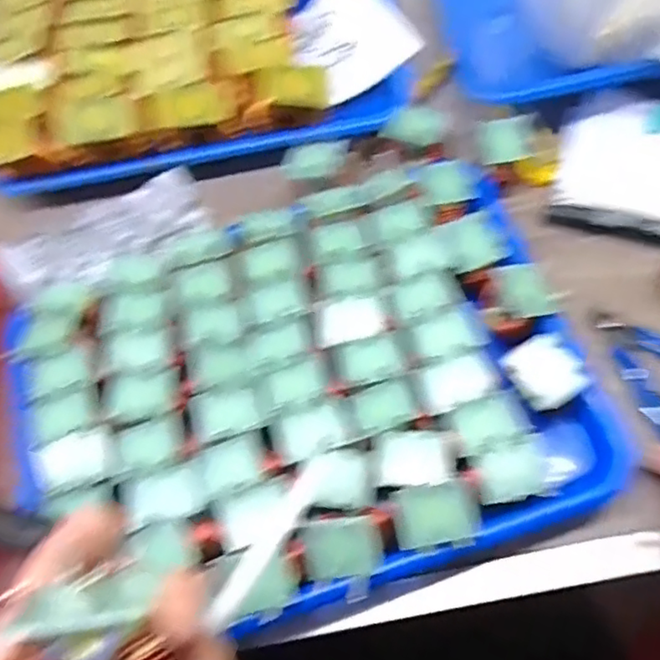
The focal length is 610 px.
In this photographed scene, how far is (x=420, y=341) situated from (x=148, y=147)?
25.2cm

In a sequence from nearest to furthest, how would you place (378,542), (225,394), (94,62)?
(378,542) < (225,394) < (94,62)

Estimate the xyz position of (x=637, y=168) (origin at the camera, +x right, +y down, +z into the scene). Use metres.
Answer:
(0.219, -0.114, 0.428)

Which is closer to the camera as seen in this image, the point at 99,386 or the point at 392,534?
the point at 392,534

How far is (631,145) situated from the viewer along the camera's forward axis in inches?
17.15

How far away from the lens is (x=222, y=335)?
36.5 cm

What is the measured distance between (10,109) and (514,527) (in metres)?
0.452

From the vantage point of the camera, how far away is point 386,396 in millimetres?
341

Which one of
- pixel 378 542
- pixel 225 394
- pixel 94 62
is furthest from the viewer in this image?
pixel 94 62

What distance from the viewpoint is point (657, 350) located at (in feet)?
1.191

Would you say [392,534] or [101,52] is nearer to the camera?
[392,534]

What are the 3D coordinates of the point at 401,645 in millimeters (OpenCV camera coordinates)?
(60, 265, 505)

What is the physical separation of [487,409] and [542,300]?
0.078 metres

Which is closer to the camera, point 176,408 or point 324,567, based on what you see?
point 324,567

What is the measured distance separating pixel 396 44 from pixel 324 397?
33.9 cm

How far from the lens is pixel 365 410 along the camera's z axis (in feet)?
1.106

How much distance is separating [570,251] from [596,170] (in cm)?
7.0

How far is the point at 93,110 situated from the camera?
1.444 ft

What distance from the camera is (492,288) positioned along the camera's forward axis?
1.188 feet

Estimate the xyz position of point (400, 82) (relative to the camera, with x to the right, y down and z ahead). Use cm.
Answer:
(5.5, -19.0, 47.7)

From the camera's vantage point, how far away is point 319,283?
1.236 feet

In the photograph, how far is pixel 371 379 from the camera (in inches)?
13.65

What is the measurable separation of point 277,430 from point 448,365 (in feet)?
0.338
